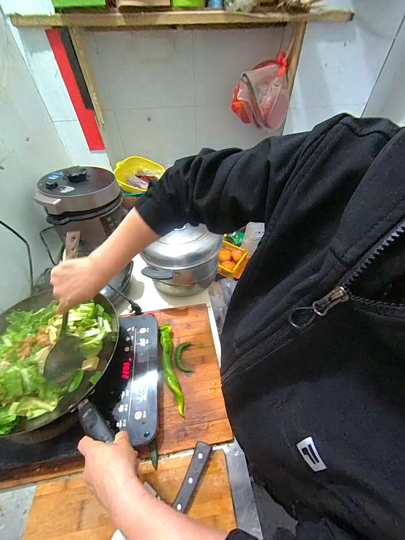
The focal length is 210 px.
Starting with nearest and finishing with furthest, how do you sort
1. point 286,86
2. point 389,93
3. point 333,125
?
point 333,125
point 286,86
point 389,93

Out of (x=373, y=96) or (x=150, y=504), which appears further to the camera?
(x=373, y=96)

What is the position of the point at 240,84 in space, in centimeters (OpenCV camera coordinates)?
(17.7, -86.5, 99.4)

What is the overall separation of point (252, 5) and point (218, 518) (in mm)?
1552

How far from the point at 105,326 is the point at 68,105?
1.10 metres

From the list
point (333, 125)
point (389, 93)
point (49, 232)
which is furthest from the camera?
point (389, 93)

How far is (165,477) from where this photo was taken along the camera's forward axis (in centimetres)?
42.9

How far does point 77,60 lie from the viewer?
892mm

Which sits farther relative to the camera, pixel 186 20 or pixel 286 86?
pixel 286 86

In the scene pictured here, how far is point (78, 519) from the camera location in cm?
39.2

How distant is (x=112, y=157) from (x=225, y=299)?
3.753ft

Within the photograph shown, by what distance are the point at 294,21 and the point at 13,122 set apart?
4.070 feet

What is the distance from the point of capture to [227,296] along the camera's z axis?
1367 mm

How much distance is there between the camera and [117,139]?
1288 millimetres

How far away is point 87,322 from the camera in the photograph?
53.7 cm

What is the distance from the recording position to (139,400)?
48.1 centimetres

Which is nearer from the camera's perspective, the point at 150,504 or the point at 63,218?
the point at 150,504

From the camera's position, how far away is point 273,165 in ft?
0.73

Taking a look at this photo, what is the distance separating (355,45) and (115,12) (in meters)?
1.02

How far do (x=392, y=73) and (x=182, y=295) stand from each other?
4.874 feet

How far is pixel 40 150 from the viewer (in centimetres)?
105.4

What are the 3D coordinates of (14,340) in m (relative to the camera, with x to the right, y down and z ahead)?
(-0.448, 0.167, 0.507)

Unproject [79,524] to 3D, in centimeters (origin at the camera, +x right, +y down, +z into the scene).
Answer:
(-22.4, 46.4, 38.8)
